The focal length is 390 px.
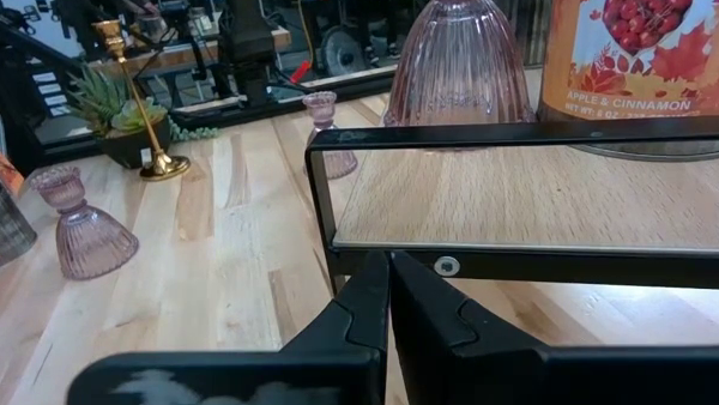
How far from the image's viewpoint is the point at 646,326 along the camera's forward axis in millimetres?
245

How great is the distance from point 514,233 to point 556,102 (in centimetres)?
7.2

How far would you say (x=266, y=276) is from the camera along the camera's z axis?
0.331 m

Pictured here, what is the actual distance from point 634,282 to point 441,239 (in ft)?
0.170

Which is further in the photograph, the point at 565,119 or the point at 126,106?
the point at 126,106

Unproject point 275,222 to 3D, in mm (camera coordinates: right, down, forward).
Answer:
(-88, 21, 402)

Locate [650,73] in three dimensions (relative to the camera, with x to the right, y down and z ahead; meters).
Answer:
(0.094, -0.042, 0.125)

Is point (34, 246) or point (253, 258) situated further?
point (34, 246)

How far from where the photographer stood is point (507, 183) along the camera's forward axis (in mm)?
135

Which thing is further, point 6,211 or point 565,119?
point 6,211

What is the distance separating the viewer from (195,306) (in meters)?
0.309

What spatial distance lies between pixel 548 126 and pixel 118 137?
0.579 m

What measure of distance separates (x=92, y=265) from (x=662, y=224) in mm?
414

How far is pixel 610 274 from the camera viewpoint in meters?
0.104

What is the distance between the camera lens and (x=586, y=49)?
0.444 ft

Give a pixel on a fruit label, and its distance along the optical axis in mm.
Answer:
(623, 52), 127 mm

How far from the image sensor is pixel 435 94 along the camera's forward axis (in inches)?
6.35

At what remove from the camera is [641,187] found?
0.400ft
